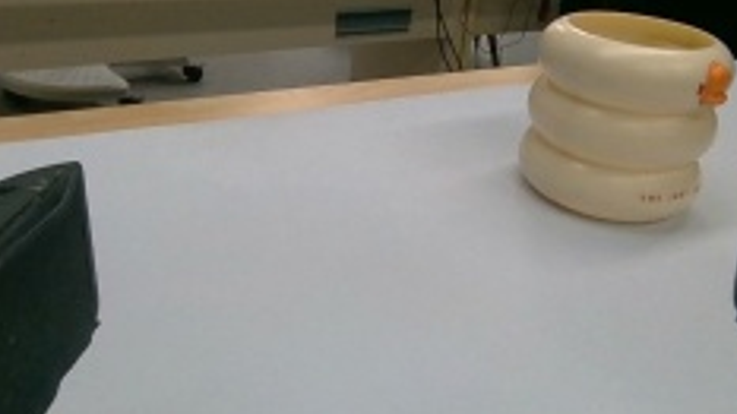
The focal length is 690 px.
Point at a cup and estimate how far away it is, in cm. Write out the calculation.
Pixel: (627, 93)
Endpoints: (529, 95), (714, 136)
Span in the image = √((714 - 529)² + (136 - 95)²) = 189 px
Actual span ≈ 9.8 cm
Depth = focal length × actual span / span in the image = 690 × 9.8 / 189 = 35.8 cm
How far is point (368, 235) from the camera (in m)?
0.353
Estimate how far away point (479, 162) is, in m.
0.442
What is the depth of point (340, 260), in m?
0.331
